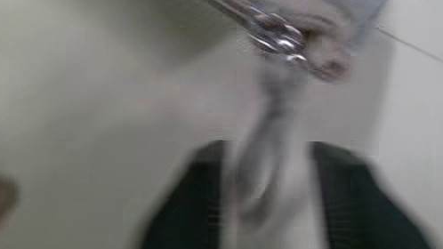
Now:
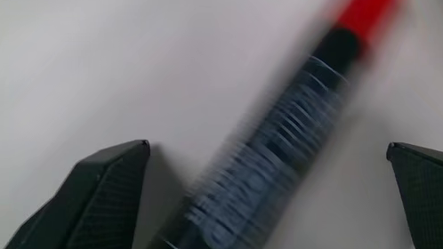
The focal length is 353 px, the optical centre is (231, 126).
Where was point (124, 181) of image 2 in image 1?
on the gripper
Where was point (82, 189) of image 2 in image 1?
on the gripper
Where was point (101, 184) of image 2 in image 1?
on the gripper
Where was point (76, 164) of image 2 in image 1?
on the gripper
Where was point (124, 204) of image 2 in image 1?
on the gripper
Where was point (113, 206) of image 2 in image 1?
on the gripper
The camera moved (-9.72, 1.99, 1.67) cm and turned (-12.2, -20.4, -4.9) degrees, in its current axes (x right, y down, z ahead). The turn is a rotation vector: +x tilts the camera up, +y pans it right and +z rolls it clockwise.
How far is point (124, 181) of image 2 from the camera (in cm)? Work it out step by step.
Match in image 1: it moves with the camera, so can't triangulate
Depth ≈ 7.8 cm
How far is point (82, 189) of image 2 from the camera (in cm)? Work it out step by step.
Match in image 1: it moves with the camera, so can't triangulate
Depth ≈ 6.6 cm
